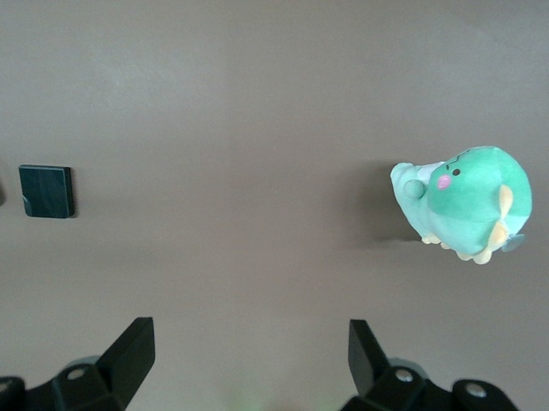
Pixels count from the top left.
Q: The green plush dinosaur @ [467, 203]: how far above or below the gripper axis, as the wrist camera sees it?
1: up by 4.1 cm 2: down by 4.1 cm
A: 1
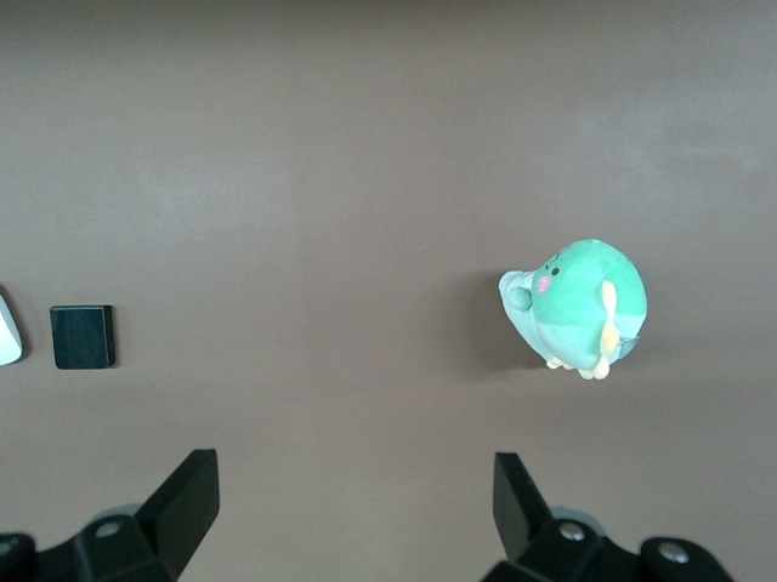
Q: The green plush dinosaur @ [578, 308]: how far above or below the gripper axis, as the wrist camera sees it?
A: up by 1.5 cm
